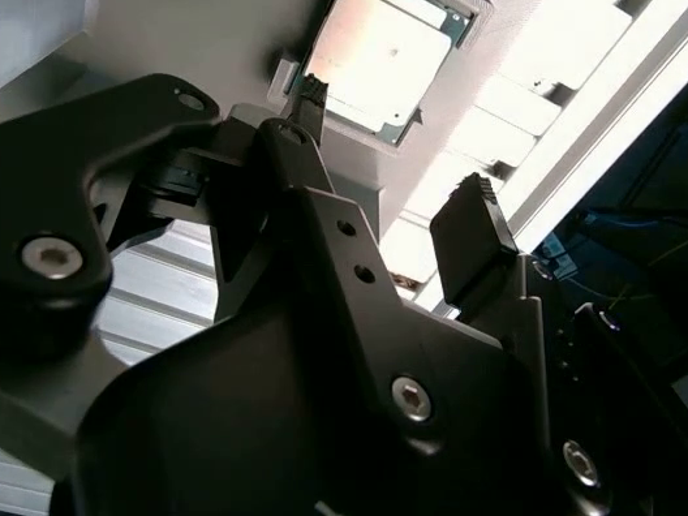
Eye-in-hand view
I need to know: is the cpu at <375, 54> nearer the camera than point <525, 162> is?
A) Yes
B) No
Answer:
A)
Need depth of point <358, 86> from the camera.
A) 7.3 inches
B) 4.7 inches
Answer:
A)
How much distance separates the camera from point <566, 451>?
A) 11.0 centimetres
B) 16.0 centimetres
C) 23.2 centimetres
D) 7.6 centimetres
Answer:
D)
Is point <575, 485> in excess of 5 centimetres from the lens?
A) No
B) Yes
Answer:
B)
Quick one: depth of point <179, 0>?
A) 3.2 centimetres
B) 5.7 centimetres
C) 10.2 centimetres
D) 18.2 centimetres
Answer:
D)
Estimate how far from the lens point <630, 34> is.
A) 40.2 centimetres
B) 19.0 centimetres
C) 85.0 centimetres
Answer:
B)
